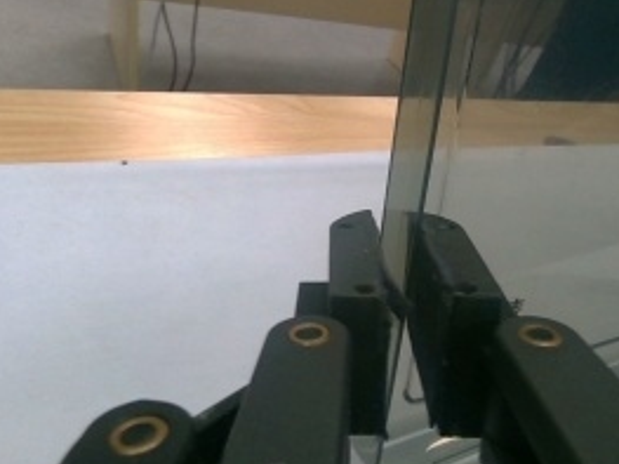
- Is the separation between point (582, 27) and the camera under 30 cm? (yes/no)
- Yes
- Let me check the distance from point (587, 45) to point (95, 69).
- 182.3 cm
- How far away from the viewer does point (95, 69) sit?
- 171.0 cm
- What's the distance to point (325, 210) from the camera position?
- 25.2 cm
